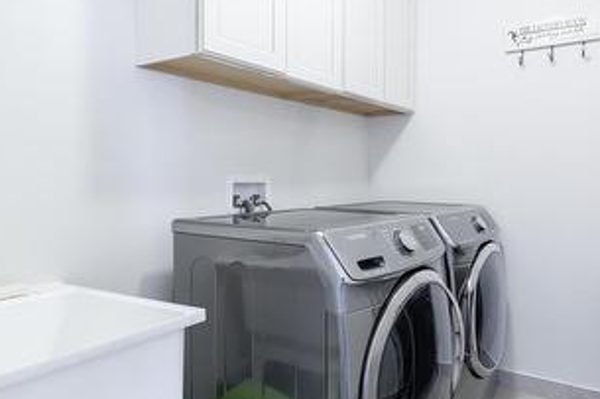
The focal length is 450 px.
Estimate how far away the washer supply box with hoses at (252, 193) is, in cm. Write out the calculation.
Opposite edges: (230, 195), (267, 195)
Actual span ≈ 16.9 cm
Span in pixels = 267 − 230 = 37 px
Depth = focal length × actual span / span in pixels = 450 × 16.9 / 37 = 205.5 cm
